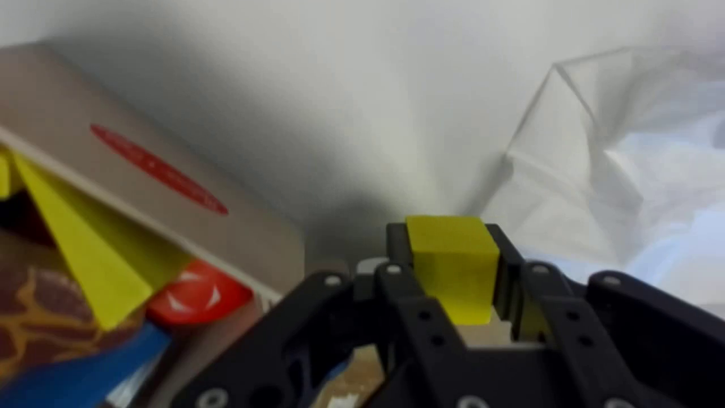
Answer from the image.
Measured point to point, the yellow wedge at (92, 259) and the small yellow block at (453, 294) are 11 cm apart.
Relative to the camera, the surface at (506, 280) sits at a depth of 14 cm.
The picture puts the small yellow block at (453, 294) at a depth of 14 cm.
The depth of the yellow wedge at (92, 259) is 12 cm.
The distance from the camera to the surface at (133, 137) is 15 cm.
Seen from the camera, the surface at (90, 71) lies at a depth of 16 cm.
Comparing the surface at (135, 92) with the surface at (569, 282), the object at greater depth is the surface at (135, 92).
Along the camera's viewing axis, the surface at (264, 75) is 16 cm out.
